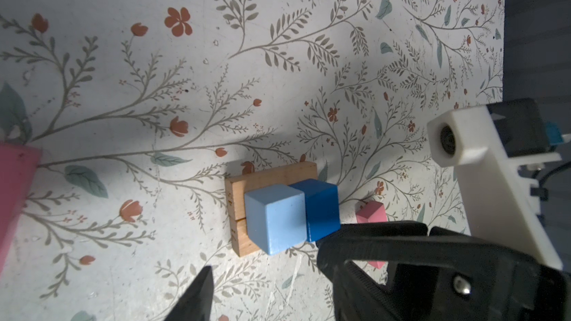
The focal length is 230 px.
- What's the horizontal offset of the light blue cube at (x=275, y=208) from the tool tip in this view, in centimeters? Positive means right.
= 0.3
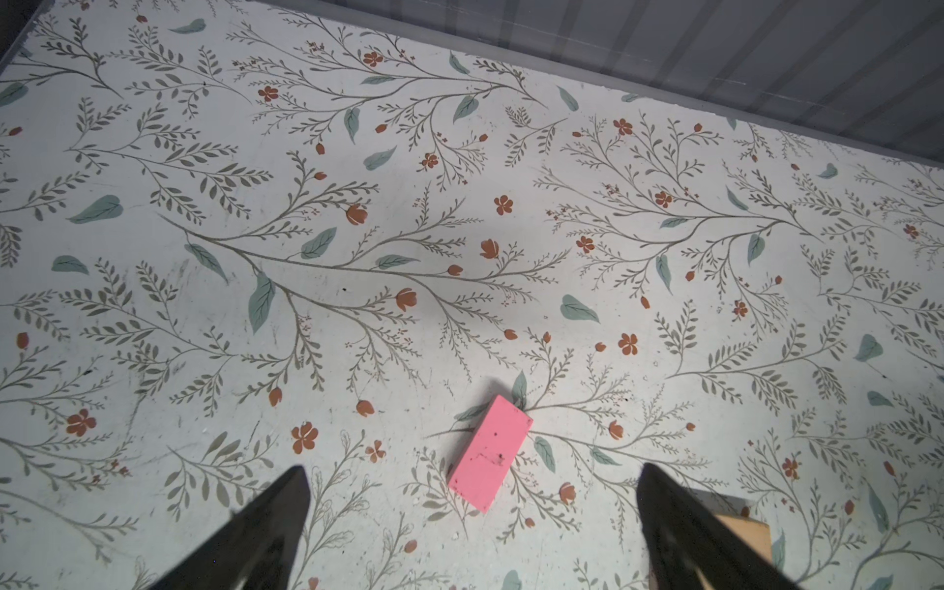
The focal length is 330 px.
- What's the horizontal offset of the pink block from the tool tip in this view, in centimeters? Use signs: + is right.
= 1.1
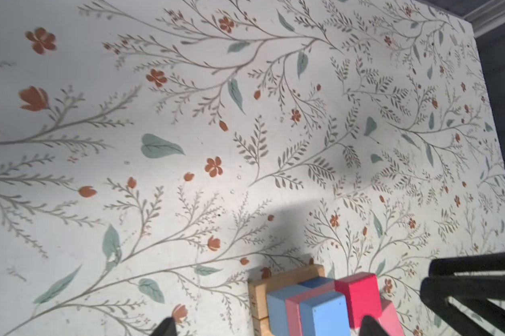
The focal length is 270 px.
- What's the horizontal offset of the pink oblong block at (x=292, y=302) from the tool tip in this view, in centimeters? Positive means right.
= 1.9
